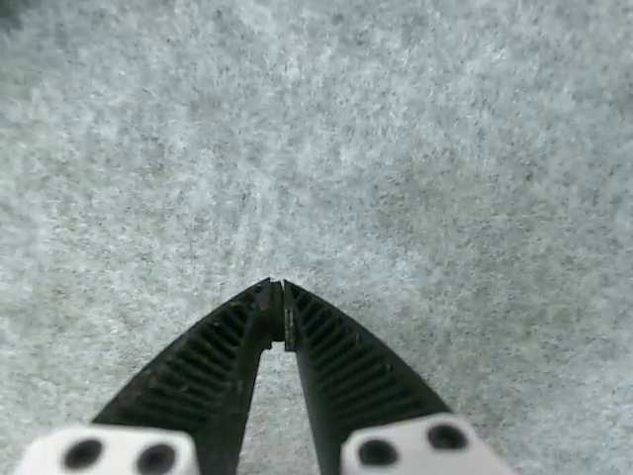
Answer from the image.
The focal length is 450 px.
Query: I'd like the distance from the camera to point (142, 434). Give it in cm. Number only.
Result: 7.6
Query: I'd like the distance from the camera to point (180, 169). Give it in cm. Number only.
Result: 14.5
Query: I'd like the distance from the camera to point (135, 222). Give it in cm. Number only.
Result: 15.4
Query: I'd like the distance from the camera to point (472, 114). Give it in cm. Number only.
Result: 13.7
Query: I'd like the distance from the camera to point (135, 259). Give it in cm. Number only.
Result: 16.0
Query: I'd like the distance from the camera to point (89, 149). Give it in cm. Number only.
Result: 14.3
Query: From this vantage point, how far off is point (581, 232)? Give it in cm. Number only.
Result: 15.3
